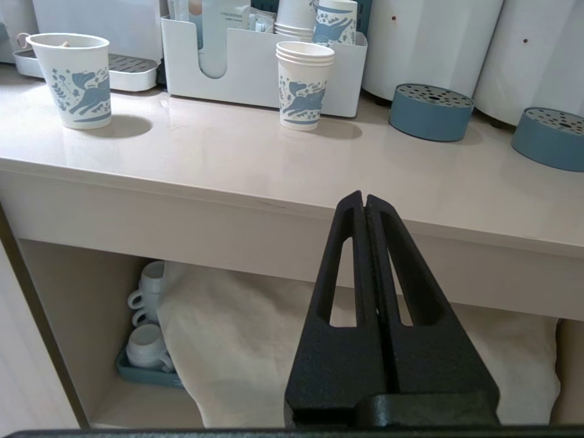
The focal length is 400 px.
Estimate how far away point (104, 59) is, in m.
0.427
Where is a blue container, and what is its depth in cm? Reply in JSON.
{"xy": [561, 139], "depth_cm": 52.6}
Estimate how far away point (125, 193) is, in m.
0.387
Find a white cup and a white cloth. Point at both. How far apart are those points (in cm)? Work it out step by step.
White cup: pixel (333, 31), depth ~ 53.6 cm
White cloth: pixel (230, 312), depth ~ 67.1 cm
Offset in the image plane ~ 44.3 cm
Depth offset = 67.1 - 53.6 = 13.5 cm
Straight-line distance = sqrt(offset in the image plane**2 + depth offset**2) = sqrt(44.3**2 + 13.5**2) = 46.3 cm
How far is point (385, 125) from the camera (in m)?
0.596
